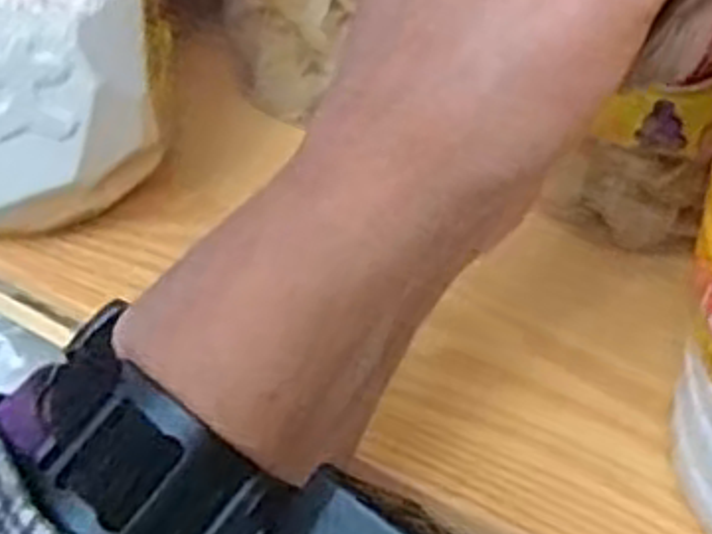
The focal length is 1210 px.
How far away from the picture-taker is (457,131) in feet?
0.814

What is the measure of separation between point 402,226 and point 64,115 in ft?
0.621

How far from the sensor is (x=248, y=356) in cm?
25.8

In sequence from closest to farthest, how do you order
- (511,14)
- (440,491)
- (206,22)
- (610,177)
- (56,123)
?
(511,14) → (440,491) → (56,123) → (610,177) → (206,22)

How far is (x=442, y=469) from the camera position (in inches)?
14.62

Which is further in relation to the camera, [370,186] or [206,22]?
[206,22]

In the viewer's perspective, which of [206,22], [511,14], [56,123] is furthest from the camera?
[206,22]

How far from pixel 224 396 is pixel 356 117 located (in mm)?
65

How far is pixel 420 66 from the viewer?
0.815 feet

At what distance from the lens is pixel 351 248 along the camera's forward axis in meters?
0.256

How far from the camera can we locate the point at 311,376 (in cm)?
26.5

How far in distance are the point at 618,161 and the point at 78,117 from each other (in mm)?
197

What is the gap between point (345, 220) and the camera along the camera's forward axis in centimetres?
25.5

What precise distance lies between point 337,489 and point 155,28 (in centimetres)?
26.1

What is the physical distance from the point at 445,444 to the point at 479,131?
156mm

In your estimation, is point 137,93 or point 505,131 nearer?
point 505,131

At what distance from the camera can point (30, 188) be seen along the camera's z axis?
423 mm

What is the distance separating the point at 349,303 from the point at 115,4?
0.184 metres

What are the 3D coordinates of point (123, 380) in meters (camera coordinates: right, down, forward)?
(-0.051, 0.025, 0.270)

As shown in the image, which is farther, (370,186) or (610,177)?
(610,177)

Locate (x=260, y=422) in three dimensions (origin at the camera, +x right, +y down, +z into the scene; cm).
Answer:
(-2.0, 3.3, 26.4)

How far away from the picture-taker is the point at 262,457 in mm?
268

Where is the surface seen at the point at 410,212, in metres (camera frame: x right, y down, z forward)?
(0.012, -0.012, 0.255)
